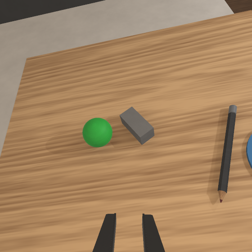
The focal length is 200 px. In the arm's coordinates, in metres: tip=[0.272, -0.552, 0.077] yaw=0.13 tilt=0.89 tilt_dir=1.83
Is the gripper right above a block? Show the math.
Block: at (137, 125)
Going straight down, the gripper lands at: (148, 238)
Error right in the image ≈ -0.008 m
Error up in the image ≈ 0.138 m
Image right, in the arm's axes = (cos(yaw), sin(yaw)) = (cos(0.13), sin(0.13)) = (0.992, 0.130)
Image up, in the arm's axes = (-sin(yaw), cos(yaw)) = (-0.130, 0.992)
Move = error right × image right + error up × image up = -0.008 × (0.992, 0.130) + 0.138 × (-0.130, 0.992) = (-0.026, 0.136) m
Target = tip + move = (0.272, -0.552) + (-0.026, 0.136) = (0.246, -0.416) m
Distance to move = √((-0.026)² + 0.136²) = 0.138 m
Lined up (within 0.02 m)? 0.138 ≥ 0.02, so no
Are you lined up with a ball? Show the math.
Ball: at (97, 132)
Going straight down, the gripper lands at: (148, 238)
Error right in the image ≈ -0.060 m
Error up in the image ≈ 0.121 m
Image right, in the arm's axes = (cos(yaw), sin(yaw)) = (cos(0.13), sin(0.13)) = (0.992, 0.130)
Image up, in the arm's axes = (-sin(yaw), cos(yaw)) = (-0.130, 0.992)
Move = error right × image right + error up × image up = -0.060 × (0.992, 0.130) + 0.121 × (-0.130, 0.992) = (-0.075, 0.112) m
Target = tip + move = (0.272, -0.552) + (-0.075, 0.112) = (0.197, -0.440) m
Distance to move = √((-0.075)² + 0.112²) = 0.135 m
Lined up (within 0.02 m)? 0.135 ≥ 0.02, so no
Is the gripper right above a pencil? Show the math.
Pencil: at (226, 153)
Going straight down, the gripper lands at: (148, 238)
Error right in the image ≈ 0.104 m
Error up in the image ≈ 0.094 m
Image right, in the arm's axes = (cos(yaw), sin(yaw)) = (cos(0.13), sin(0.13)) = (0.992, 0.130)
Image up, in the arm's axes = (-sin(yaw), cos(yaw)) = (-0.130, 0.992)
Move = error right × image right + error up × image up = 0.104 × (0.992, 0.130) + 0.094 × (-0.130, 0.992) = (0.091, 0.107) m
Target = tip + move = (0.272, -0.552) + (0.091, 0.107) = (0.363, -0.445) m
Distance to move = √(0.091² + 0.107²) = 0.140 m
Lined up (within 0.02 m)? 0.140 ≥ 0.02, so no
